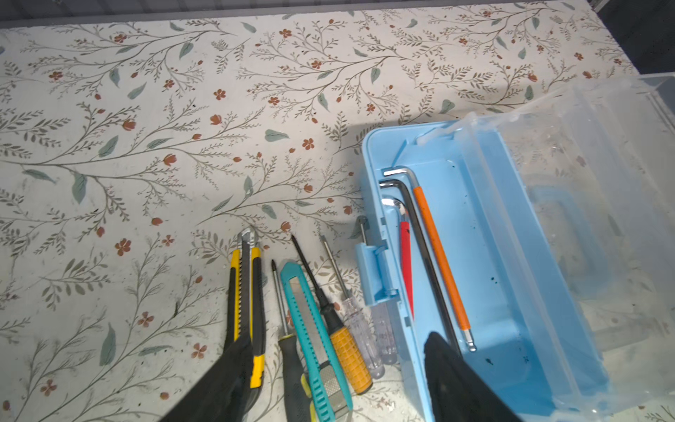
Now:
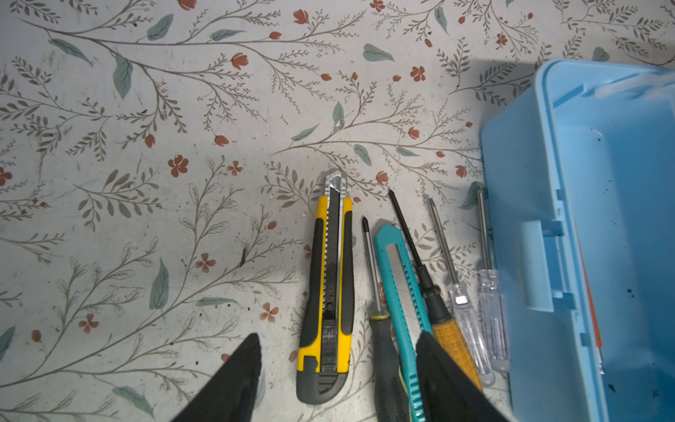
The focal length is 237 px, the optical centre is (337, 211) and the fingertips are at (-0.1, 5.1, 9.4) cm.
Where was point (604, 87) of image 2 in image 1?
[420, 138]
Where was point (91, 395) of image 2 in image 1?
out of view
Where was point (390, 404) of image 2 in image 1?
[292, 406]
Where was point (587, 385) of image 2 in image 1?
[412, 355]
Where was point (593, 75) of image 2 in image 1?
[409, 133]
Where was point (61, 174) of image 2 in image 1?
[29, 271]
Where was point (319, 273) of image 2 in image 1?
[233, 310]
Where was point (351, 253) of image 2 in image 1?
[260, 290]
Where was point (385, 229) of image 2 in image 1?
[287, 266]
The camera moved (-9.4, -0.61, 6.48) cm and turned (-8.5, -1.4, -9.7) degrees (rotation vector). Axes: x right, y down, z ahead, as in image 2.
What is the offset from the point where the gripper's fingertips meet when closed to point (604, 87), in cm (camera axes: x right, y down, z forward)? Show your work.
Match in image 1: (420, 138)
Lens distortion: small
Without the rotation = (420, 138) rotated by (8.5, 1.4, 9.7) degrees = (446, 114)
Shift in x = 446 - 604 = -158 px
Pixels from centre = 446 - 337 = 109 px
Depth = (focal length · move right - pixels from centre · move ahead) / shift = (237 · (-9.4) - 109 · 6.48) / (-158) = (-2227.8 - 706.32) / (-158) = -2934.12 / (-158) = 18.6 cm
Right of the camera ≈ 21.0 cm
Down from the camera ≈ -9.2 cm
From the fingertips = (right, down, depth) - fingertips = (21.0, -9.2, 18.6) - (-0.1, 5.1, 9.4) = (21.1, -14.3, 9.2) cm
Between the fingers? no
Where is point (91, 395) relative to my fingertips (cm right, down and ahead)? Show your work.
Match in image 1: out of view, so can't triangulate
Estimated depth ≈ 16.6 cm
Right of the camera ≈ -17.3 cm
Down from the camera ≈ 12.1 cm
From the fingertips = (right, down, depth) - fingertips = (-17.3, 12.1, 16.6) - (-0.1, 5.1, 9.4) = (-17.2, 7.0, 7.2) cm
Between the fingers? no
